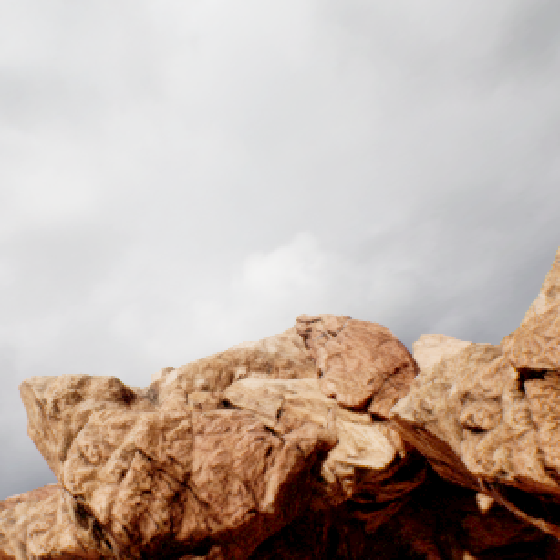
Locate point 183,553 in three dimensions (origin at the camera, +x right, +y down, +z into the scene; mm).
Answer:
(-8939, 24969, 50436)

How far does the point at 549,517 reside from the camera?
39232 mm

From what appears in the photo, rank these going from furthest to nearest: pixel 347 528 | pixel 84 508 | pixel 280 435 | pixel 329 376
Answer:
pixel 329 376, pixel 347 528, pixel 280 435, pixel 84 508

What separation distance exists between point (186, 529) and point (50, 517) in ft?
96.7

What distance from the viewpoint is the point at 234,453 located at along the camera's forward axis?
52652 mm

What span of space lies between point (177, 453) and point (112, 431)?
785 cm

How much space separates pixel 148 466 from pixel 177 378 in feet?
55.7

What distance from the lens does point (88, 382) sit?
62.5m

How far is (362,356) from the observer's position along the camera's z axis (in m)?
67.5

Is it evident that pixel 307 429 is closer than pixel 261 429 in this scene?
No

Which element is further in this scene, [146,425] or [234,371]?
[234,371]

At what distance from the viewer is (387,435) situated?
61966 millimetres

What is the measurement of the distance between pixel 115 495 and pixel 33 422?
22.7m

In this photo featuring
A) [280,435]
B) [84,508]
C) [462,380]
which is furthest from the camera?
[280,435]

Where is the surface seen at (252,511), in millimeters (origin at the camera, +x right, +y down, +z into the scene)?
(-2726, 20929, 50865)

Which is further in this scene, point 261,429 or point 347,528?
point 347,528

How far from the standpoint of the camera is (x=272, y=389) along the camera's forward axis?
65.1m

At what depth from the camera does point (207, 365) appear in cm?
6781

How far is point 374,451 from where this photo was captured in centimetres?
6040

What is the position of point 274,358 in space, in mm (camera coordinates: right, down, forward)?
(-1192, 10156, 72125)

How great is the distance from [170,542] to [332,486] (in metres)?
16.5

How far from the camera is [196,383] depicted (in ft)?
218

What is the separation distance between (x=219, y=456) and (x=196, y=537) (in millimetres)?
7271
